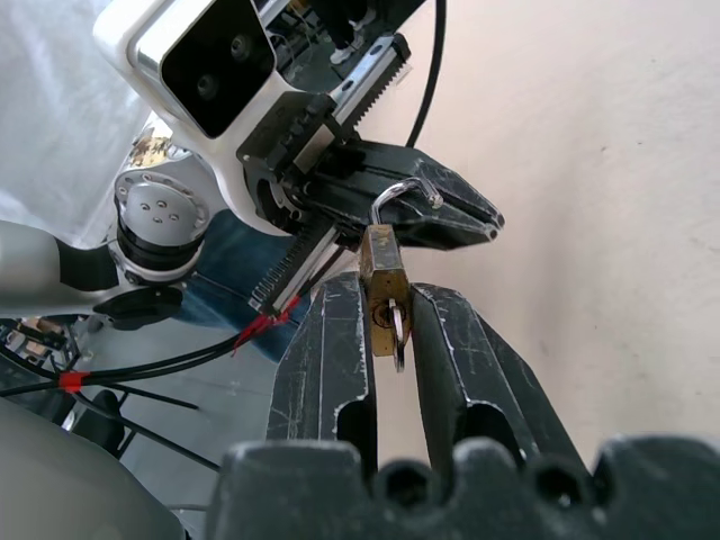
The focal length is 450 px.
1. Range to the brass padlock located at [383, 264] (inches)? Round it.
4
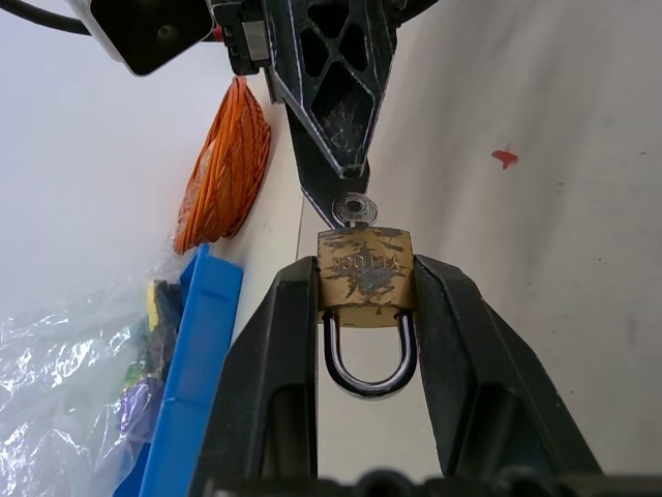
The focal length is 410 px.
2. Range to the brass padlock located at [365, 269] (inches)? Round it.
4
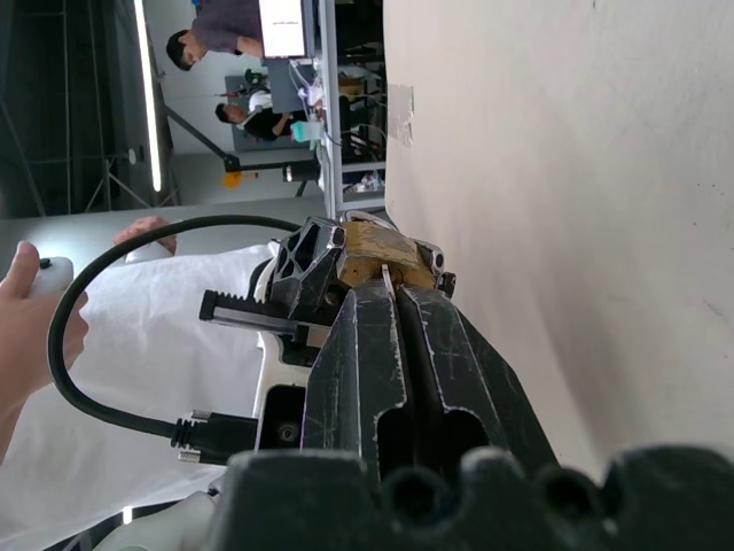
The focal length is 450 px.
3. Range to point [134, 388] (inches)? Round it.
20
